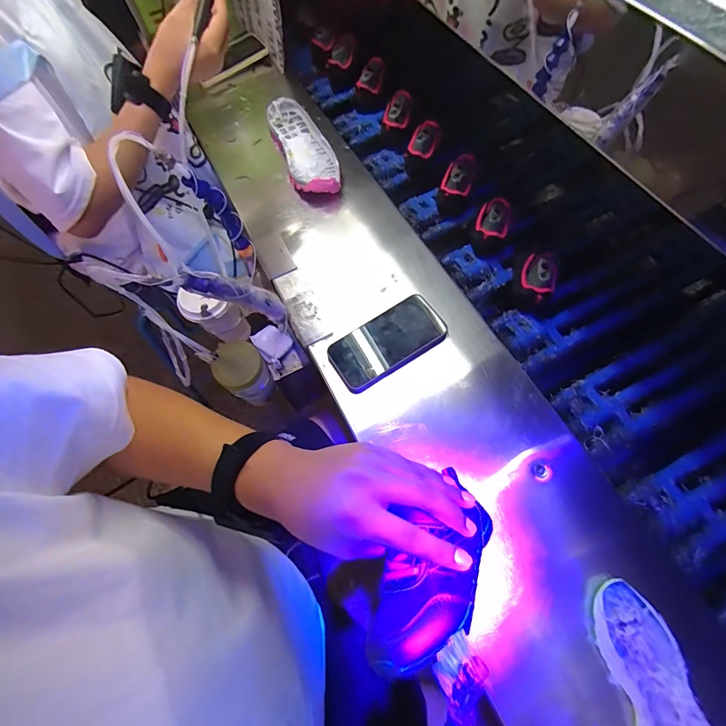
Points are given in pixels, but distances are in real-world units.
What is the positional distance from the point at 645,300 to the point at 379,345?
0.423 metres

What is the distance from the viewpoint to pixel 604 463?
487mm

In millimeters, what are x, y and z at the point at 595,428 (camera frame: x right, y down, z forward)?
(314, 89, 506)

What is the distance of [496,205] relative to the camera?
57.7 centimetres

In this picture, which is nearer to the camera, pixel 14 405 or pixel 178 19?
pixel 14 405

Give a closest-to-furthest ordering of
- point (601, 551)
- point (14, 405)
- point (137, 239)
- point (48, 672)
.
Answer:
1. point (48, 672)
2. point (14, 405)
3. point (601, 551)
4. point (137, 239)

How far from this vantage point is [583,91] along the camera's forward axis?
0.884m

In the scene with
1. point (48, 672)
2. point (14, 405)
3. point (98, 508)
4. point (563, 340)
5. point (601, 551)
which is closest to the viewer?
point (48, 672)

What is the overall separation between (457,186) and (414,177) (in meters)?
0.126

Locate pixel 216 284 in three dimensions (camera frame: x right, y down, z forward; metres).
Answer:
(-0.179, -0.096, 0.458)

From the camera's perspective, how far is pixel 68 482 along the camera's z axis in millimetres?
293

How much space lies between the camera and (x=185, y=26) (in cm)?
48.5

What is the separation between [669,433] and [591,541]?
18.6 centimetres

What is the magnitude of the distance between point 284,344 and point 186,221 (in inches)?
15.16

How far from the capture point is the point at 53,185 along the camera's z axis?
0.460m

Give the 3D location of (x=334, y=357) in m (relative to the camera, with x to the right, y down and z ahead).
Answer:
(-0.040, -0.007, 0.519)

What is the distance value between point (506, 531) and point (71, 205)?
0.720 metres

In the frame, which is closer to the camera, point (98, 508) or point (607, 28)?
point (98, 508)

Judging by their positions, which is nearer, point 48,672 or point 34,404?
point 48,672

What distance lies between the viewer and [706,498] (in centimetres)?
46.6

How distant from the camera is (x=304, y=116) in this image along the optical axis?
28.41 inches

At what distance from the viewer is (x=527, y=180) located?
634mm

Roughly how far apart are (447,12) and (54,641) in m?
1.161
